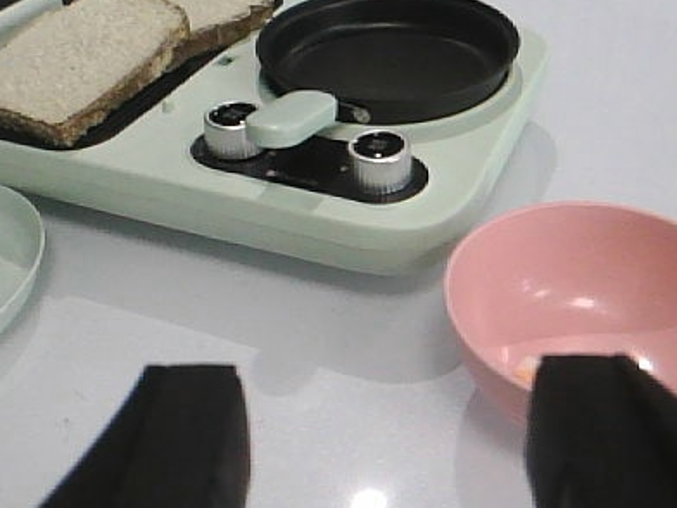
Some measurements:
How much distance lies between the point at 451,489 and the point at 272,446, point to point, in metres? 0.080 m
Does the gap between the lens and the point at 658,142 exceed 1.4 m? no
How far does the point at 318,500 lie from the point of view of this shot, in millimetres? 358 mm
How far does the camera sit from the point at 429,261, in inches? 16.5 in
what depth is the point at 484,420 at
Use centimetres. 38.4 cm
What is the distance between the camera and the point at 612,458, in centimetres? 9.0 cm
